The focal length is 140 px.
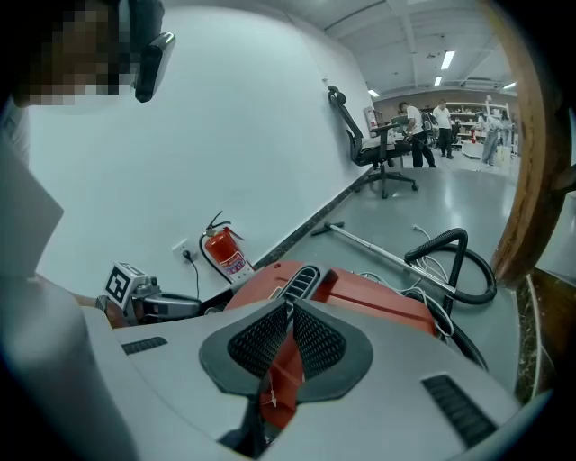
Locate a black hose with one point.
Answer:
[457, 263]

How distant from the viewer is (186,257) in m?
0.54

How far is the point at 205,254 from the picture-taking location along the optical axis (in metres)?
0.58

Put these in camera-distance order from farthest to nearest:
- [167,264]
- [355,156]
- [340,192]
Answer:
[340,192]
[355,156]
[167,264]

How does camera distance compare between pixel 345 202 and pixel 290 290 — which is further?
pixel 345 202

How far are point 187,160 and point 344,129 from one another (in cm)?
153.5

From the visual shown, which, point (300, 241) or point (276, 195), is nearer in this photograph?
point (276, 195)

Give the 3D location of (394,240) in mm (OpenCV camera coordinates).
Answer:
(601, 65, 676)

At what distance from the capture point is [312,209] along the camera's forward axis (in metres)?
1.08

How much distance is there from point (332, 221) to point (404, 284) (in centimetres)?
70.9

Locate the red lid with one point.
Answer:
[378,302]

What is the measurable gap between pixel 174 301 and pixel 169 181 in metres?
0.55

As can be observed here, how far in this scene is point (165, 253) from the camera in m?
0.48

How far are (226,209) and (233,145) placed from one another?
343 mm

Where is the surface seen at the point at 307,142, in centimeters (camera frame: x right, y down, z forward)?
(12.5, -67.4, 94.3)

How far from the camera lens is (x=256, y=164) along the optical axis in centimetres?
71.9

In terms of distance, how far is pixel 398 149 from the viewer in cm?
87.2

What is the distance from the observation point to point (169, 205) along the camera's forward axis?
478 millimetres

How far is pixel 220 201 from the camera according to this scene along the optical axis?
0.63 m
